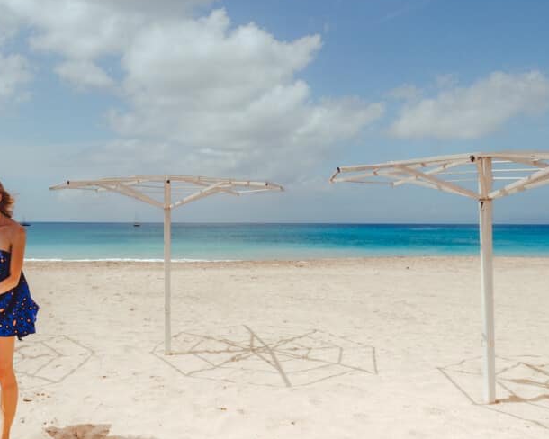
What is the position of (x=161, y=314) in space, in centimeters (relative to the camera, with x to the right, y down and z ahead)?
(-204, 168, 871)

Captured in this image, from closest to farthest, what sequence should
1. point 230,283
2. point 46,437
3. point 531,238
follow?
point 46,437
point 230,283
point 531,238

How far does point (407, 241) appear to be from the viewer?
51.9m

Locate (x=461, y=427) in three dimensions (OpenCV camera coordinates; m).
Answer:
(1.49, 1.65, 4.02)

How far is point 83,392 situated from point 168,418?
111cm

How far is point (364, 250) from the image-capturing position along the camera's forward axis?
38140mm

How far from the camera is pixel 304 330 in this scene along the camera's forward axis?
7.46 metres

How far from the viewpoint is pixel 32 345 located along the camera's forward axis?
6430mm

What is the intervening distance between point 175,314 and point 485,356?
556 centimetres

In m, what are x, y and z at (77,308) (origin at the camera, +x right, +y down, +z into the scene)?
(-3.73, 1.65, 9.10)

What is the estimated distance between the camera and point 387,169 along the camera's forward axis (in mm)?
4787

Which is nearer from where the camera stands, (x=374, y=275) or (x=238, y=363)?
(x=238, y=363)

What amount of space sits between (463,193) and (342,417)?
2.28 metres

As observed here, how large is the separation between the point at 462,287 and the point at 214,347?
8.27 metres

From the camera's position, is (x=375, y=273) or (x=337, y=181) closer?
(x=337, y=181)

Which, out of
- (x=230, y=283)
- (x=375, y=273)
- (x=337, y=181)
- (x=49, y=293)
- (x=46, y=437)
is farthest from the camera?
(x=375, y=273)

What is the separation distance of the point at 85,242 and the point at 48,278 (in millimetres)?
35120

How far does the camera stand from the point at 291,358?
5.99 meters

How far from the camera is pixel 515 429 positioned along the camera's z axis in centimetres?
403

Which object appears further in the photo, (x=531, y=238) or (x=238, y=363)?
(x=531, y=238)

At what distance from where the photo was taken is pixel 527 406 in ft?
15.0

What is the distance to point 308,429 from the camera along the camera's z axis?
3978mm

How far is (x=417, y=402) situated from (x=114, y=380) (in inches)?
119
